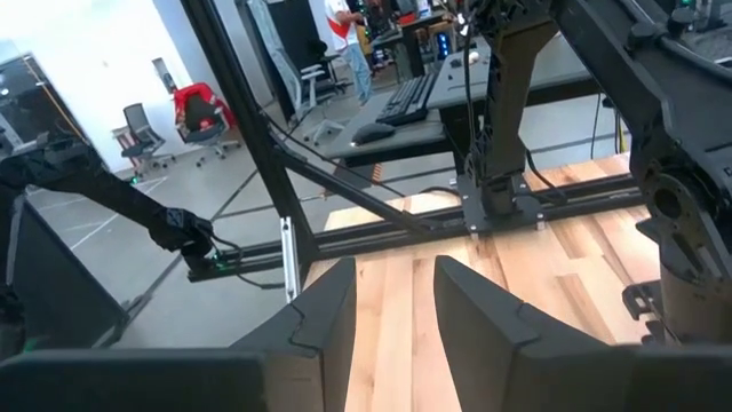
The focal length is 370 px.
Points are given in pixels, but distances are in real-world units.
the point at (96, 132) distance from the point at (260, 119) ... 5.60 meters
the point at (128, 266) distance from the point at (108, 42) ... 3.26 meters
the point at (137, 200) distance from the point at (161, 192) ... 4.34 meters
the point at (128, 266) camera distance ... 2.99 meters
